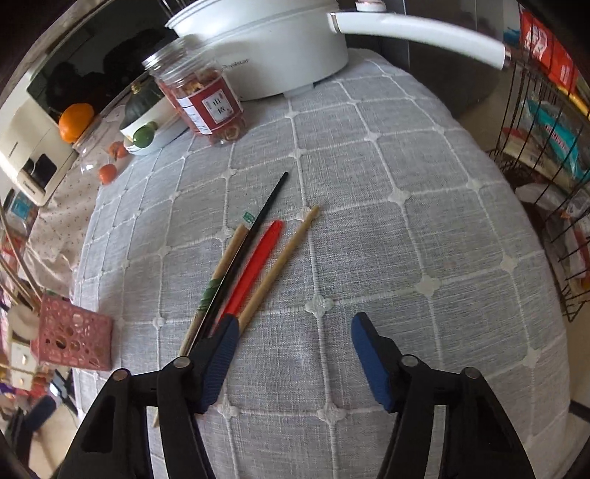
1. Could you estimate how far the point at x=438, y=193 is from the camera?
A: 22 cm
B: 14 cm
B
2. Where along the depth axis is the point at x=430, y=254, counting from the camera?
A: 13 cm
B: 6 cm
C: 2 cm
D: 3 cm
A
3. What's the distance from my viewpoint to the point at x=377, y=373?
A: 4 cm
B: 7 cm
B
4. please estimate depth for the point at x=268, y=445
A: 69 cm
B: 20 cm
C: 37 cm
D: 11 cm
D
